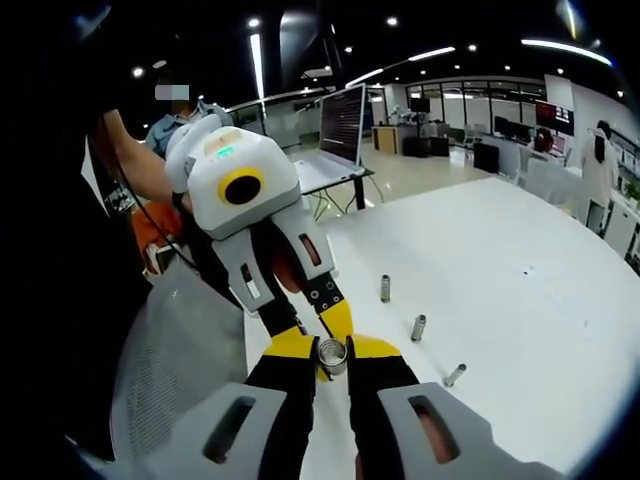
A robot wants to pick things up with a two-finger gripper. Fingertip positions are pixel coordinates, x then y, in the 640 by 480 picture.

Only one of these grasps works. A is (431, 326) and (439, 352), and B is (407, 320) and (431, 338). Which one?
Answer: B

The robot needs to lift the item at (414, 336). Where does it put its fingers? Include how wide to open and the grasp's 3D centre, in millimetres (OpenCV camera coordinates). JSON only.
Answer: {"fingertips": [[413, 318], [421, 343]], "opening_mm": 45, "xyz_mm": [127, 122, 263]}

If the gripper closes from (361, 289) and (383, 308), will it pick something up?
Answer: No

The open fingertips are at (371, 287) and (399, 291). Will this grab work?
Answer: Yes

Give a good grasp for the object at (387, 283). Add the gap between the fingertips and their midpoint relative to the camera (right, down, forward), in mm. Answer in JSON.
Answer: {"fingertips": [[375, 281], [395, 301]], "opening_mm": 57, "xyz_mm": [96, 78, 340]}

